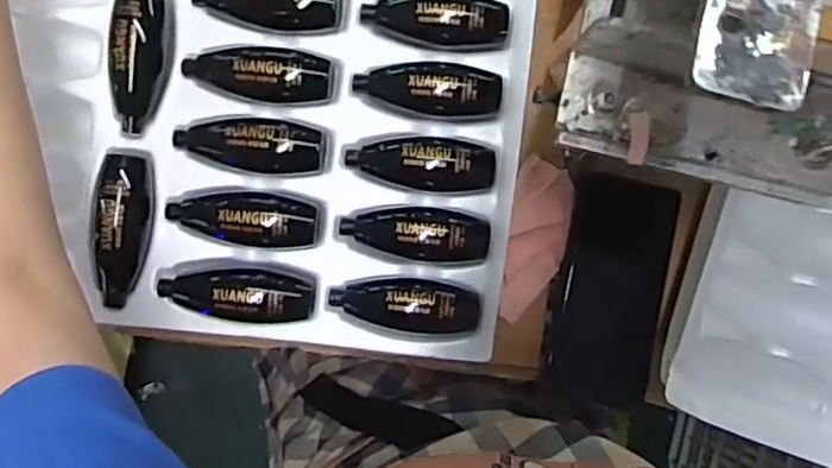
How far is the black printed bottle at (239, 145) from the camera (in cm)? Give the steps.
Endpoints: (172, 137), (326, 152)
Physical size ~ 10.4 cm
Size in the image = sqrt((326 - 172)**2 + (152 - 137)**2) = 155 px
Focal length ~ 680 px
Depth = focal length * physical size / size in the image = 680 * 10.4 / 155 = 45.6 cm
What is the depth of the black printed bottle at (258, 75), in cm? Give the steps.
Endpoints: (181, 68), (334, 79)
Physical size ~ 10.3 cm
Size in the image = sqrt((334 - 181)**2 + (79 - 68)**2) = 153 px
Depth = focal length * physical size / size in the image = 680 * 10.3 / 153 = 45.8 cm
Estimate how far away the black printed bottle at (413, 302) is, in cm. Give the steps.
Endpoints: (328, 293), (480, 315)
Physical size ~ 10.5 cm
Size in the image = sqrt((480 - 328)**2 + (315 - 293)**2) = 154 px
Depth = focal length * physical size / size in the image = 680 * 10.5 / 154 = 46.4 cm
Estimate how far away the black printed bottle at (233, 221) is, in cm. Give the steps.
Endpoints: (164, 210), (320, 225)
Physical size ~ 10.5 cm
Size in the image = sqrt((320 - 164)**2 + (225 - 210)**2) = 157 px
Depth = focal length * physical size / size in the image = 680 * 10.5 / 157 = 45.5 cm
